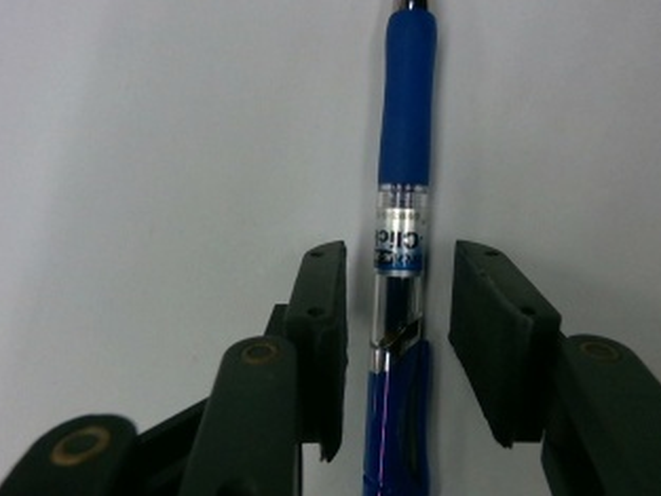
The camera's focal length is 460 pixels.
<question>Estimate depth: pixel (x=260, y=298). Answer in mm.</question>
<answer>approx. 128mm</answer>
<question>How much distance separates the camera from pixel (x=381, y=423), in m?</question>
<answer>approx. 0.096m</answer>
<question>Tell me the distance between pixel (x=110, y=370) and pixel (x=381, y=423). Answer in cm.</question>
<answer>approx. 8.9cm</answer>
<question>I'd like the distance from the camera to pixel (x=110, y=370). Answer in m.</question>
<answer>approx. 0.141m</answer>
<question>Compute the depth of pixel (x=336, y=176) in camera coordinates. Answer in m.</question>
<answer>approx. 0.121m</answer>
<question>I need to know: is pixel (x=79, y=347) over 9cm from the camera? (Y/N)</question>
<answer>Y</answer>
